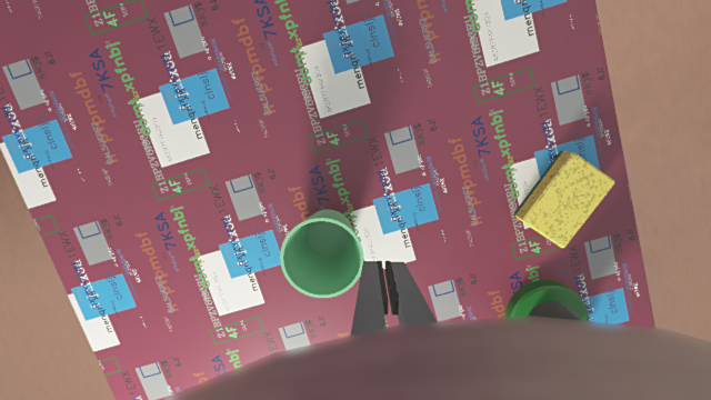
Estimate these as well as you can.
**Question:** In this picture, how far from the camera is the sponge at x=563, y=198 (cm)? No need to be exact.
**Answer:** 46 centimetres.

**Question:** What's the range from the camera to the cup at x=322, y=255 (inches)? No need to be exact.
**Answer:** 20 inches.

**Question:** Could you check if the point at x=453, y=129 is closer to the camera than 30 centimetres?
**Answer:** No.

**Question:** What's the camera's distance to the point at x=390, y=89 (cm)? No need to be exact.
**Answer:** 47 centimetres.

